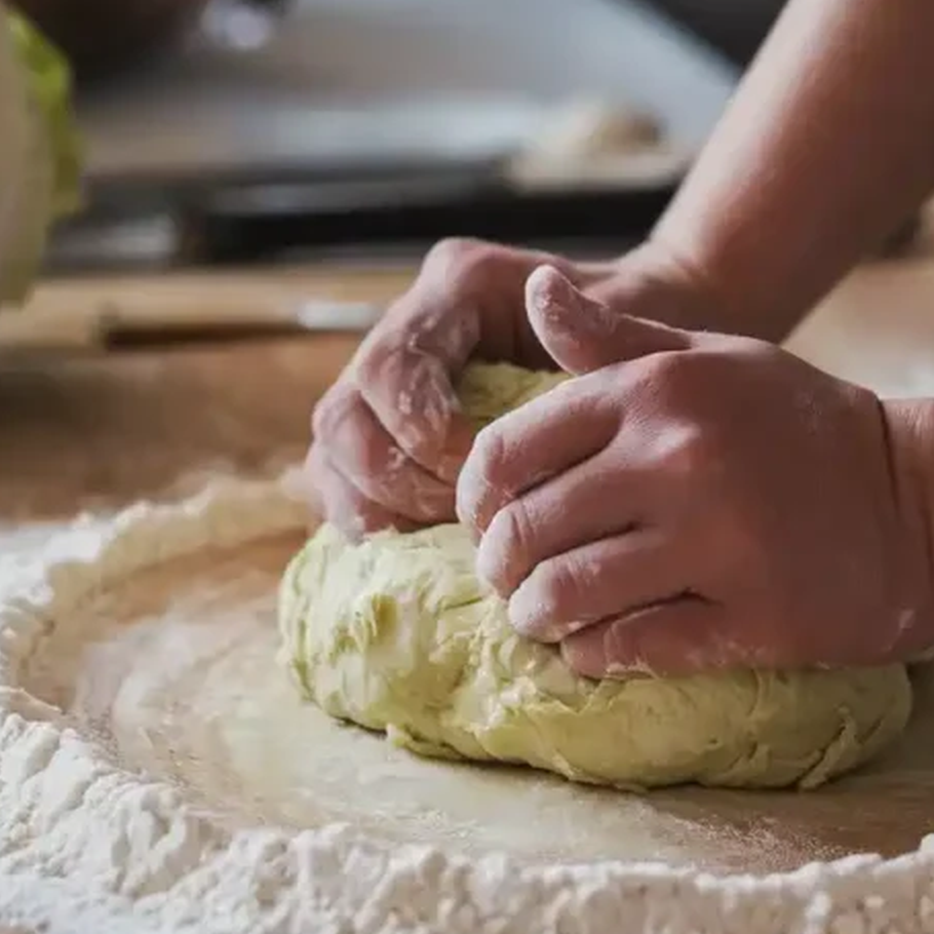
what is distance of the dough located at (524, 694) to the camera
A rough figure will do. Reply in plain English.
The camera is separated from the dough located at (524, 694) by 44 inches.
